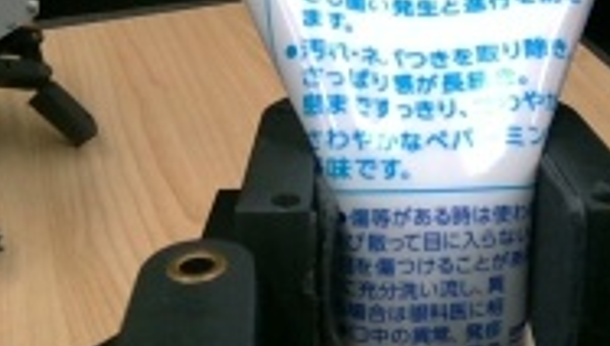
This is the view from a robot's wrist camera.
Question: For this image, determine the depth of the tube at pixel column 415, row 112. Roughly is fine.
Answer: Approx. 3 inches

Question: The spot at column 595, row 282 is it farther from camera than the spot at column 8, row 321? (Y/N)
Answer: N

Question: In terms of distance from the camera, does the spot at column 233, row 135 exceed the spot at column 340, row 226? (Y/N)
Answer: Y

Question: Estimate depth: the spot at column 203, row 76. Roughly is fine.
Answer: Approx. 19 inches

